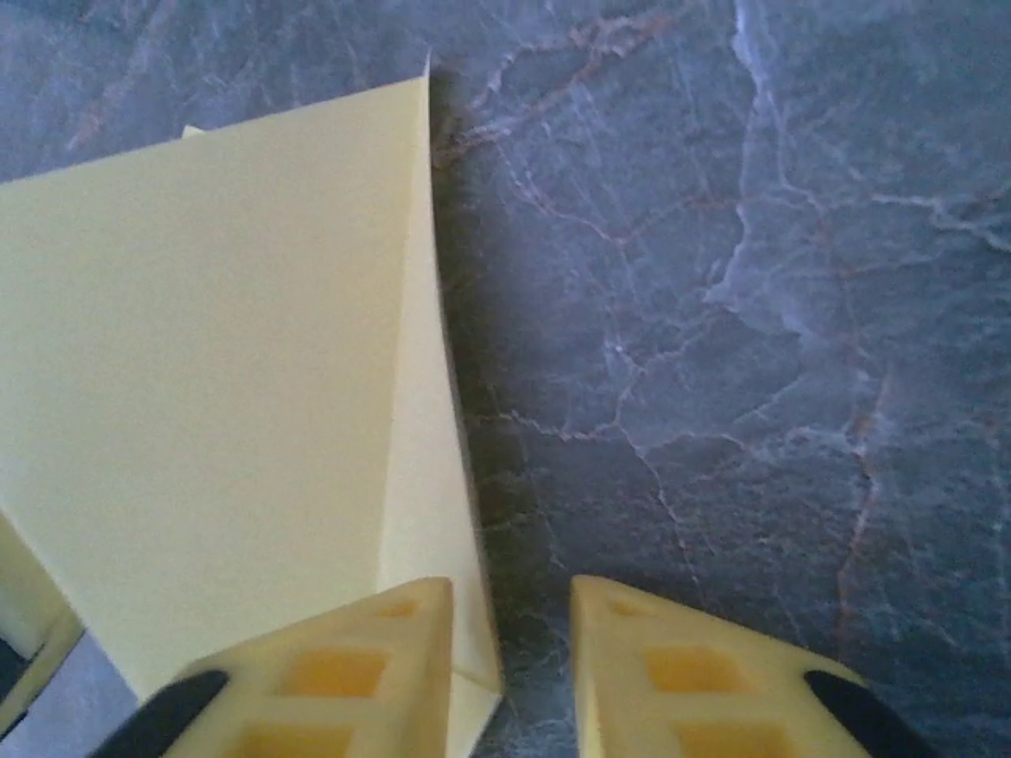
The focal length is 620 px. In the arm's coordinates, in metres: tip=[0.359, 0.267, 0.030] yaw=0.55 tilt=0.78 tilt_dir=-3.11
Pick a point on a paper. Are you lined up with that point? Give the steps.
Paper: at (233, 454)
Spot straight below the gripper: (558, 581)
Offset right in the image ≈ -0.072 m
Offset up in the image ≈ 0.015 m
Image right, in the arm's axes = (cos(yaw), sin(yaw)) = (cos(0.55), sin(0.55)) = (0.853, 0.523)
Image up, in the arm's axes = (-sin(yaw), cos(yaw)) = (-0.523, 0.853)
Move = offset right × image right + offset up × image up = -0.072 × (0.853, 0.523) + 0.015 × (-0.523, 0.853) = (-0.069, -0.025) m
New position = tip + move = (0.359, 0.267) + (-0.069, -0.025) = (0.290, 0.242) m
Distance to move = √((-0.069)² + (-0.025)²) = 0.073 m
Lined up (within 0.02 m)? 0.073 ≥ 0.02, so no
